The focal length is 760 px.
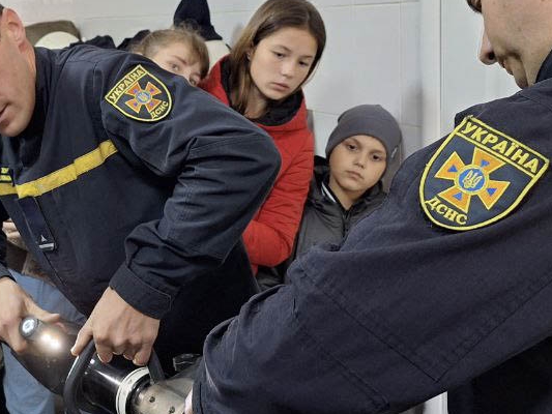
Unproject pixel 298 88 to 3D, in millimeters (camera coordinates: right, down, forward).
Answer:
(59, -334, 2173)

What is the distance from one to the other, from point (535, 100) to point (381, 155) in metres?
1.42

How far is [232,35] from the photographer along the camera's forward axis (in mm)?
2894

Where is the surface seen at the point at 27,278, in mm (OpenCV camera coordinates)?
(-718, 212, 2152)

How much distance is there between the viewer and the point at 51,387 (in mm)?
1327

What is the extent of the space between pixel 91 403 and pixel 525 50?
2.74 feet

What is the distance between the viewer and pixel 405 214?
0.75 m

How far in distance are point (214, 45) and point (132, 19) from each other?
1283mm

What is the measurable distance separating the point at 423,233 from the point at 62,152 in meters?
0.83

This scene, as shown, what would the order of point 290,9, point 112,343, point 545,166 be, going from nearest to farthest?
1. point 545,166
2. point 112,343
3. point 290,9

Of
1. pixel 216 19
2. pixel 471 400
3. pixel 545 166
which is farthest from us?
pixel 216 19

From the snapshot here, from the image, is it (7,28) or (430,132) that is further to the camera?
(430,132)

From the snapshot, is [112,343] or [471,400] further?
[112,343]

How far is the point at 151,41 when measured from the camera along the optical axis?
2.33 metres

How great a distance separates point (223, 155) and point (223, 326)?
429 mm

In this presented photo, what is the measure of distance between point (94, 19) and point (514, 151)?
3980 mm

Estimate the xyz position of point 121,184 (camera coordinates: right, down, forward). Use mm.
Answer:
(-284, -40, 1388)

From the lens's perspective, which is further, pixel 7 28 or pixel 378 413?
pixel 7 28

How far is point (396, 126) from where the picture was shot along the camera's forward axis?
2169 millimetres

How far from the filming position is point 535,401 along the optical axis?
83cm

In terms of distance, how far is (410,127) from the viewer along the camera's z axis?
2210 mm

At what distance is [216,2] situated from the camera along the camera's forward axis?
2.97 metres

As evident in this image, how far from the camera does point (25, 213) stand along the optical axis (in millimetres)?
1433
